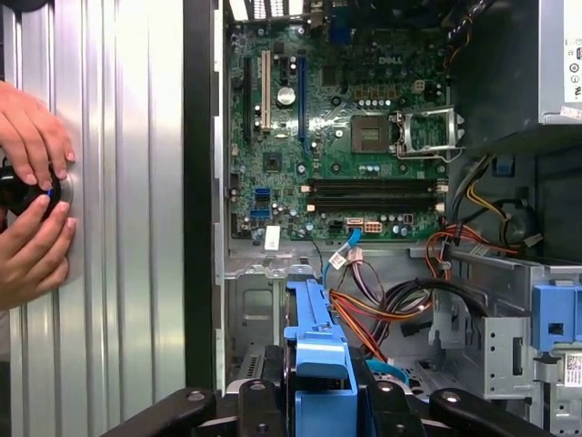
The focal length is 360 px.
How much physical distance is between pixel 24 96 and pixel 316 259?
1.240 ft

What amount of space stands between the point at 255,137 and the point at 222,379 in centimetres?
25.6

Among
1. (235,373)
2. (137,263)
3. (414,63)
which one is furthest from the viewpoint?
(137,263)

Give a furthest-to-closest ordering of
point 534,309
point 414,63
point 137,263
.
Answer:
point 137,263 > point 414,63 > point 534,309

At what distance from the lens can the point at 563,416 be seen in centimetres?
26.3

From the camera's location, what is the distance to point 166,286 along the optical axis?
0.429m

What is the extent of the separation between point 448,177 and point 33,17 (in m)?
0.525

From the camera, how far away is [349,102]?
40.4cm

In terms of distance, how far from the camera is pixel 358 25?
342 millimetres

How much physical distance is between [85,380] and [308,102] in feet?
1.389

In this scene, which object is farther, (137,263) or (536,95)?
(137,263)

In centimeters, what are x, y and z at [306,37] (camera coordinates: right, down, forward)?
(1.7, -20.9, 40.4)

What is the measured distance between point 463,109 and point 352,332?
0.275 m

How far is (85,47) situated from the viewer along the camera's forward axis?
0.424m

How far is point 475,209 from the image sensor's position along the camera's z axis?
0.413m

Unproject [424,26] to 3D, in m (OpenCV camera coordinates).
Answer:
(0.131, -0.193, 0.350)

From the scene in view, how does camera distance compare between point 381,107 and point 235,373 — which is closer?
point 235,373

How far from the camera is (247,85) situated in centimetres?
40.0

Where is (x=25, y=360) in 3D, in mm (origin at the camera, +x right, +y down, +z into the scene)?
(-321, 166, 431)

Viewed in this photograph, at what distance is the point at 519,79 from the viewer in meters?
0.285

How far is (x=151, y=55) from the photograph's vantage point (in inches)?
16.72

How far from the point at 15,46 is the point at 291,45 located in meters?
0.329

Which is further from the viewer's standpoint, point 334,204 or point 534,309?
point 334,204
